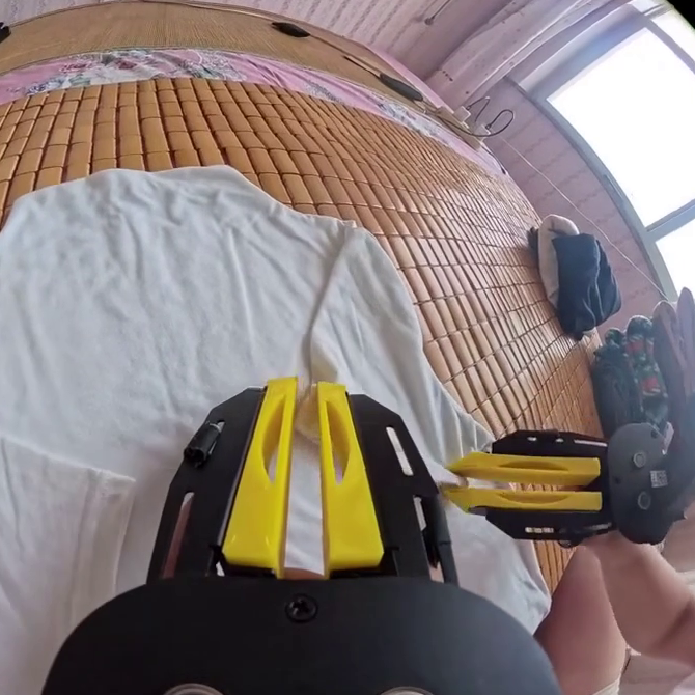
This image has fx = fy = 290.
How far is the spot at column 174, row 222 to the spot at column 206, row 302 (centimetres)? Leave out the unit.
Answer:
7.2
Taking the spot at column 89, row 329 as the closer one, how much farther is the spot at column 465, row 582 (centimetres)? Leave out the unit.
Answer:
7.3
Guess how far the spot at column 174, row 222 is from the lens. Answer in centimetres. Leave out the unit.
Answer:
18.2
Depth comparison between the spot at column 491, row 410 and the spot at column 444, row 138: which is farther?
Answer:
spot at column 444, row 138
How far does the spot at column 297, row 293 lie from the point of view of this shot (centimetres)? Leave out the unit.
Answer:
22.3
Estimate depth: the spot at column 206, row 302. Answer in centimetres. Leave out the unit.
Answer:
17.8
How far is it from the spot at column 491, row 410 over to the spot at column 444, row 138 (centimetres)? Leave out the unit.
Answer:
79.6
What's the 3D distance the spot at column 297, row 293 to the spot at column 465, row 582 (centimetres)? Leave out the unit.
Answer:
29.6
